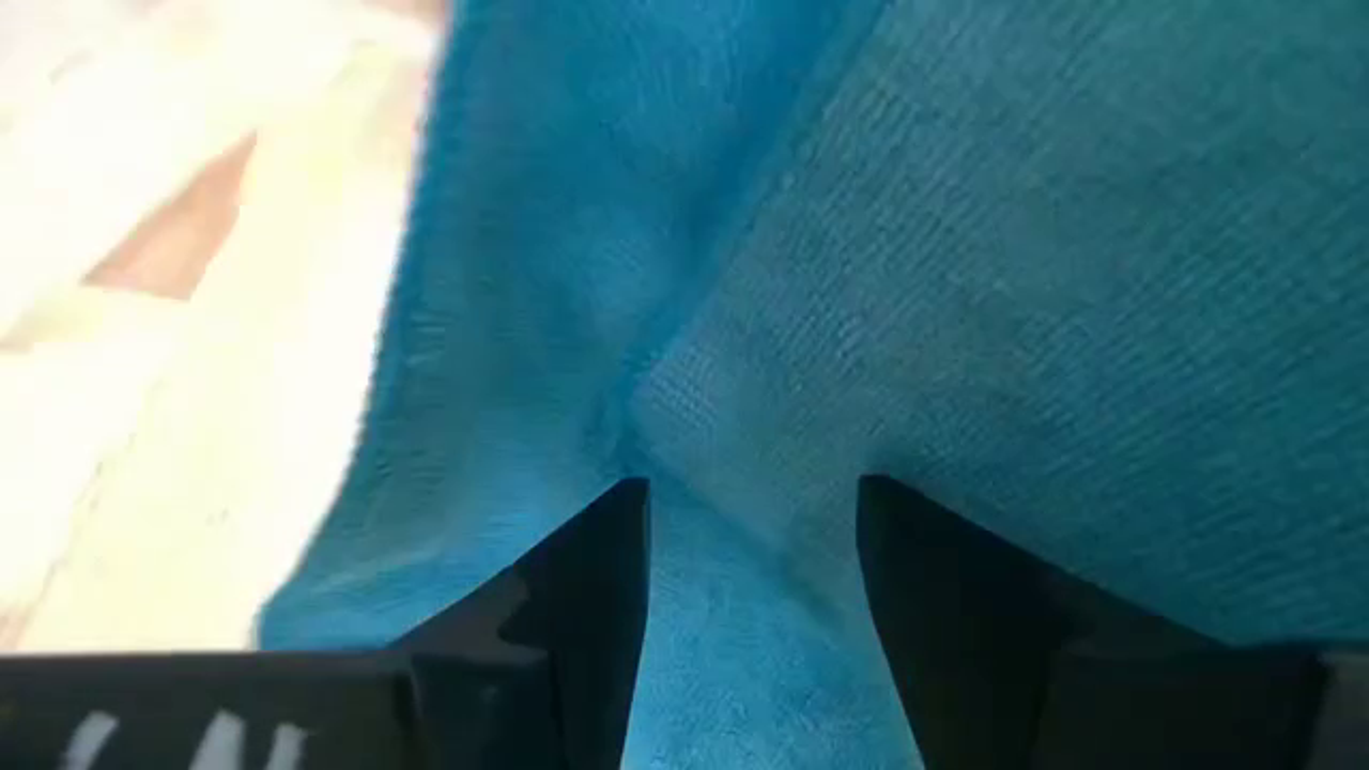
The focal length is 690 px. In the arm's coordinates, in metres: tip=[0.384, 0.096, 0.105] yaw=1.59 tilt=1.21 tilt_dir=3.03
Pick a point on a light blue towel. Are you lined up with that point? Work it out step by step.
Light blue towel: at (858, 199)
Spot straight below the gripper: (591, 760)
Error right in the image ≈ -0.001 m
Error up in the image ≈ 0.023 m
Image right, in the arm's axes = (cos(yaw), sin(yaw)) = (cos(1.59), sin(1.59)) = (-0.019, 1.000)
Image up, in the arm's axes = (-sin(yaw), cos(yaw)) = (-1.000, -0.019)
Move = error right * image right + error up * image up = -0.001 * (-0.019, 1.000) + 0.023 * (-1.000, -0.019) = (-0.023, -0.001) m
Goal = tip + move = (0.384, 0.096) + (-0.023, -0.001) = (0.361, 0.095) m
Length of the move = sqrt((-0.023)^2 + (-0.001)^2) = 0.023 m
Lined up (within 0.02 m)? 0.023 >= 0.02, so no
